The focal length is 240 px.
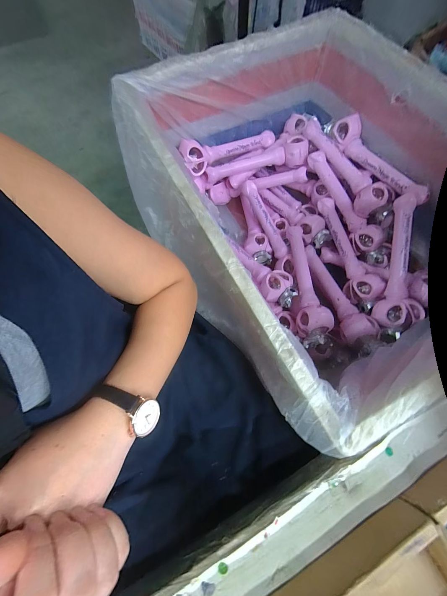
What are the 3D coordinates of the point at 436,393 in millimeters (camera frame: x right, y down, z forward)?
(268, 121, 303)

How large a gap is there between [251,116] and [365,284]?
60.2cm

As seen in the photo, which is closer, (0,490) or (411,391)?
(0,490)

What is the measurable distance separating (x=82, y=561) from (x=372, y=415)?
312 mm

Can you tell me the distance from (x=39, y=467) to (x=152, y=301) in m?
0.171

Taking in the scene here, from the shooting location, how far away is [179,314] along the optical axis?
0.959ft

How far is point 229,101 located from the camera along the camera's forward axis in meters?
0.654

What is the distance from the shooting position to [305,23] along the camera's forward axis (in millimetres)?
610

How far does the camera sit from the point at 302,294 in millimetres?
660

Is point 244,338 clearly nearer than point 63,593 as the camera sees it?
No

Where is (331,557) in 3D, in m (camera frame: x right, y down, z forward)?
(0.118, 0.282, 0.261)

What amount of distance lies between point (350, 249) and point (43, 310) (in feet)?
2.481

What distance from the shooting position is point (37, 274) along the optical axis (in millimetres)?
154

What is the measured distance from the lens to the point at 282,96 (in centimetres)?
73.3

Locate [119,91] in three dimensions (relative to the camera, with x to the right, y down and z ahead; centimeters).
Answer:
(-21.3, -42.5, 49.3)

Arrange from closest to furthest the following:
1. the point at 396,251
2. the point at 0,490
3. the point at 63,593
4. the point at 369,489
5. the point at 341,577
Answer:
the point at 63,593
the point at 0,490
the point at 341,577
the point at 369,489
the point at 396,251

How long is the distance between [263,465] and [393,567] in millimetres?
199

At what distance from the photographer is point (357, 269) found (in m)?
0.700

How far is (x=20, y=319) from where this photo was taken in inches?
6.41

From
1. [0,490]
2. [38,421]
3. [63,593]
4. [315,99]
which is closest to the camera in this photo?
[63,593]

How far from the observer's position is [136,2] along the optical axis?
130.6 cm

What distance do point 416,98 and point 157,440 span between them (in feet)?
2.988

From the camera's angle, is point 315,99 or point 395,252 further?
point 315,99
